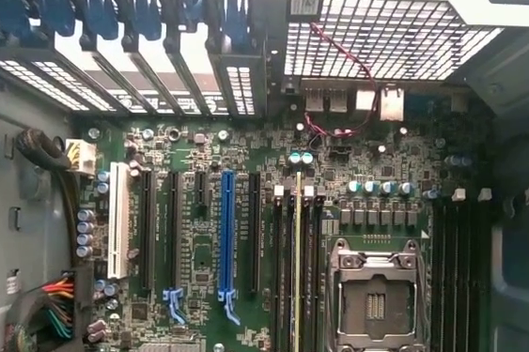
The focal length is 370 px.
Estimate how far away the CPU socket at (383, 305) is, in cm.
28.9
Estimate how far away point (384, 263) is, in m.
0.285
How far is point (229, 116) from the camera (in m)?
0.285
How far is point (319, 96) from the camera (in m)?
0.275
